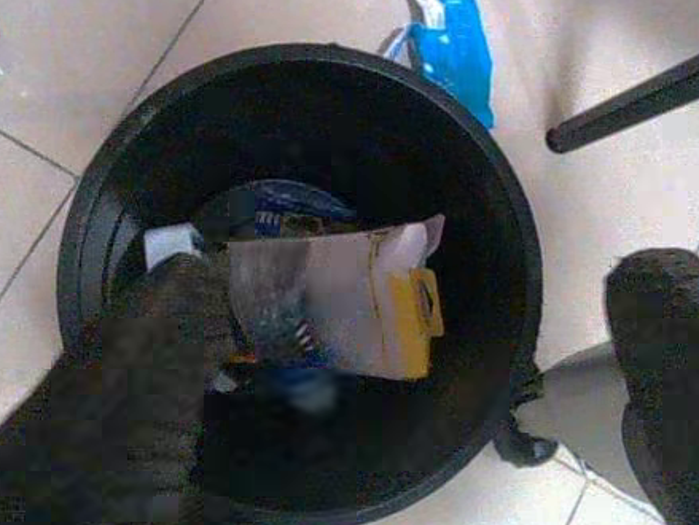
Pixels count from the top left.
is the camera less than 100 centimetres away from the yellow-and-white carton seen at (x=365, y=298)
Format: JSON
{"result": true}

Quick sanity check: the spot at (x=370, y=43) more than 30 centimetres out from the camera? Format: JSON
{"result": true}

Say which is more distant from the camera: the spot at (x=381, y=110) or the spot at (x=695, y=237). Format: JSON
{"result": "spot at (x=695, y=237)"}

Check: the spot at (x=527, y=269) nearer than 50 centimetres to camera? Format: JSON
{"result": true}

Tell me the distance from the camera to the spot at (x=656, y=256). Report lengths in centimetres. Roughly is fine. Format: JSON
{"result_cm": 9}

What's the z-distance of the spot at (x=548, y=7) from the camera? Report lengths in centimetres. Roughly is fine. Format: JSON
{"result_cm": 64}

